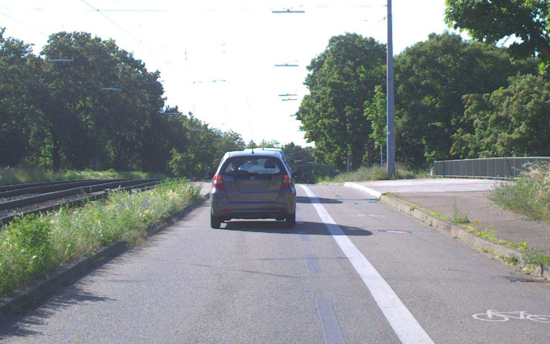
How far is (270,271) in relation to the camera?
16633 millimetres

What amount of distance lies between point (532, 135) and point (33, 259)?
5721 centimetres

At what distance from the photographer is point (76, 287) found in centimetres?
1466

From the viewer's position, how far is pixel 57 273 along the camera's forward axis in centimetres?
1424

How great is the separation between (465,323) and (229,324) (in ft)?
6.80

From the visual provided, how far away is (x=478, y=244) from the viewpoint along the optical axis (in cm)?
2257

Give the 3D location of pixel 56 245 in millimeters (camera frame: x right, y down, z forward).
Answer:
(-2301, 771, 14185)

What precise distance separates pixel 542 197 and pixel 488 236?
6.72 m

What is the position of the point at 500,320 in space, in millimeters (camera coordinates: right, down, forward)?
(2035, 1329, 12091)

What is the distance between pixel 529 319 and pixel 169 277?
5122 millimetres

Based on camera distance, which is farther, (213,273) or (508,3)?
(508,3)

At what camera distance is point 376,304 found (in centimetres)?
1318

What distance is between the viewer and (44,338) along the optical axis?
35.7ft

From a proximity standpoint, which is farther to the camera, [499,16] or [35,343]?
[499,16]

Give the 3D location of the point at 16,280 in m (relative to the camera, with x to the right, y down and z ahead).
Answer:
(-2.35, 0.98, 12.26)

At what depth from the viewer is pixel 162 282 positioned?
50.1 feet

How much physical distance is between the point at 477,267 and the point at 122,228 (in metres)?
5.34

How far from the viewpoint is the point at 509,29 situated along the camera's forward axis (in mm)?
28643

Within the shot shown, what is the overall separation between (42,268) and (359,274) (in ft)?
14.4

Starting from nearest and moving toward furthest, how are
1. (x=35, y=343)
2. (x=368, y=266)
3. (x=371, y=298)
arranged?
(x=35, y=343)
(x=371, y=298)
(x=368, y=266)

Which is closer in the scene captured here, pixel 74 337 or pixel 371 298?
pixel 74 337

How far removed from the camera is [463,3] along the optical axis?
2945 cm

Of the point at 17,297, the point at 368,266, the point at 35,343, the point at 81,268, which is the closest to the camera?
the point at 35,343
